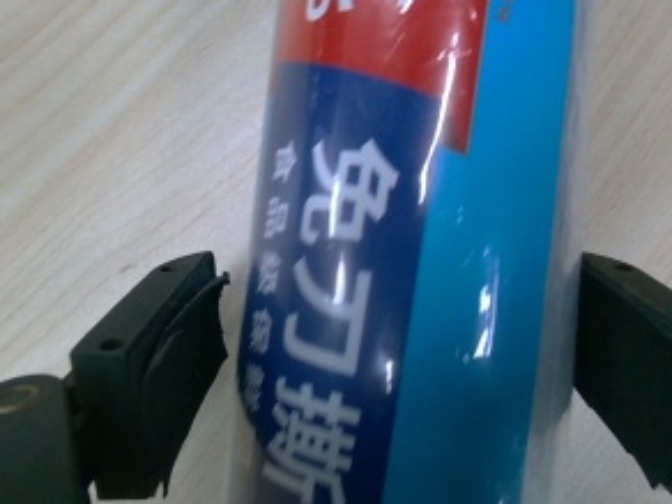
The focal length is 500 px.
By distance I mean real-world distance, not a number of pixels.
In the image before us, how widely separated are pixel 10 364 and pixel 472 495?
0.344 ft

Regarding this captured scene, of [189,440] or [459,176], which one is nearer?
[459,176]

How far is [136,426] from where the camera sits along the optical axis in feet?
0.217

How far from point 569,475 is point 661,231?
70mm

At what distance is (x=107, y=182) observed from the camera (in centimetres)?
12.0

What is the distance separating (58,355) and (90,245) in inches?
1.04

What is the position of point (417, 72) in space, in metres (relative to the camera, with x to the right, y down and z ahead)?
(0.012, -0.025, 0.070)

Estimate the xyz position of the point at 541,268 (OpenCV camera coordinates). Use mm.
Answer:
(29, 2, 69)

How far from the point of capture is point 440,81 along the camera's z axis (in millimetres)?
70

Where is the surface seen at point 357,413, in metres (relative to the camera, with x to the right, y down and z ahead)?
(0.003, 0.022, 0.067)

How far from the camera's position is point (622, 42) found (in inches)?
5.40

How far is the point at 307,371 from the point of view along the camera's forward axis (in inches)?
2.76

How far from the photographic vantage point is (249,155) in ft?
0.406

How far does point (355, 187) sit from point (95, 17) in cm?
9.3

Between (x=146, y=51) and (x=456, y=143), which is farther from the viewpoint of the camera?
(x=146, y=51)

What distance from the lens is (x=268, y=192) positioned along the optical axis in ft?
0.227

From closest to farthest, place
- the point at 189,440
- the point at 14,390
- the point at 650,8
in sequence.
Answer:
the point at 14,390 < the point at 189,440 < the point at 650,8

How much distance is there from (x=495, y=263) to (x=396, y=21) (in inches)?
1.46

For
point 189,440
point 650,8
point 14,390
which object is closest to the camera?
point 14,390

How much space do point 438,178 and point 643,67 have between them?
108mm

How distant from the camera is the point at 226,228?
0.122m

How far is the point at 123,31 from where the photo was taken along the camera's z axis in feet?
0.400

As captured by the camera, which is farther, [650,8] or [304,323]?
[650,8]
